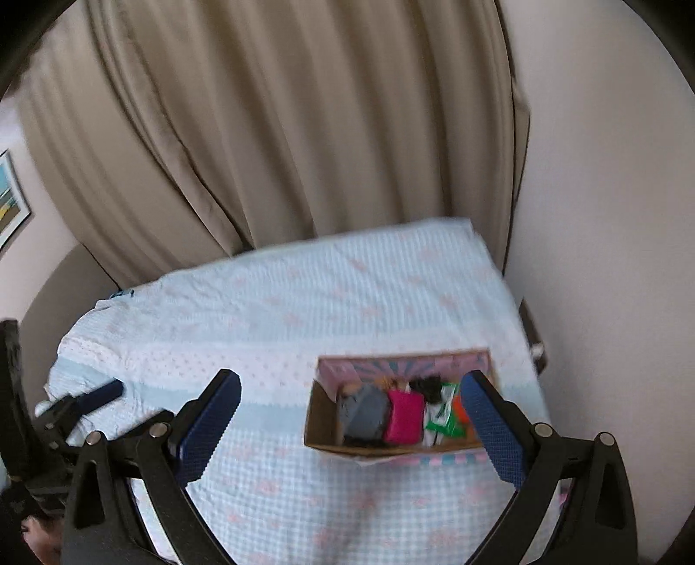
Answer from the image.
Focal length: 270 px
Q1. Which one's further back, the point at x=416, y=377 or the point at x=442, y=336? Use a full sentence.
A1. Depth comparison of the point at x=416, y=377 and the point at x=442, y=336: the farther is the point at x=442, y=336.

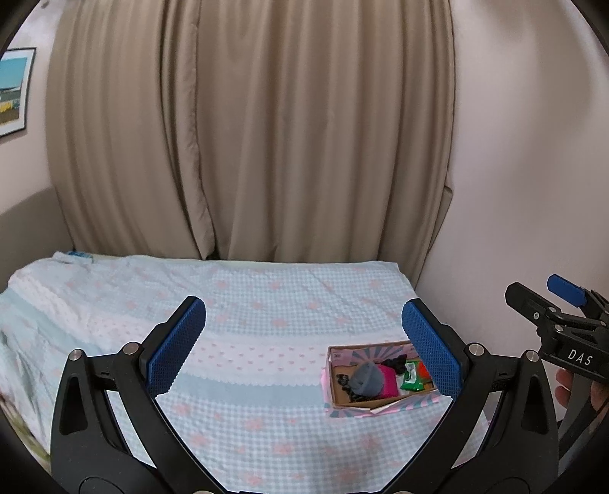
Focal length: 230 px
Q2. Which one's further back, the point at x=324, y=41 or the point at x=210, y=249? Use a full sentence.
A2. Depth comparison of the point at x=324, y=41 and the point at x=210, y=249: the farther is the point at x=210, y=249.

